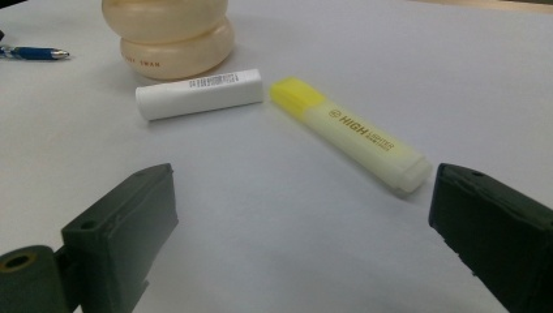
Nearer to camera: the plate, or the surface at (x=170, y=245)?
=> not visible
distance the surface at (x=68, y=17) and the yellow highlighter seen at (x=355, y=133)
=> 43.6 cm
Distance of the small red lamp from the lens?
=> not in frame
